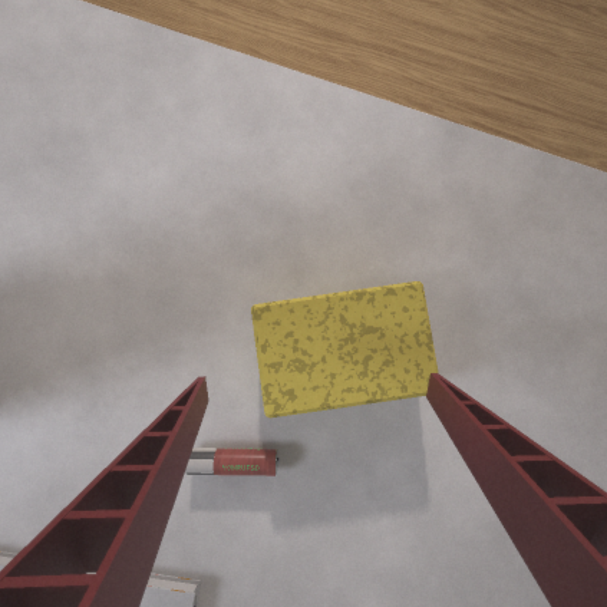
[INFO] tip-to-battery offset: 4 cm to the left, 7 cm down and 4 cm forward.
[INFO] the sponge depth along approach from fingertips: 4 cm.
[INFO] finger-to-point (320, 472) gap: 10 cm.
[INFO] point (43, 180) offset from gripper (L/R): 16 cm to the left.
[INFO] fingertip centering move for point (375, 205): 4 cm to the right and 5 cm up.
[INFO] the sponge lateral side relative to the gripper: Right.
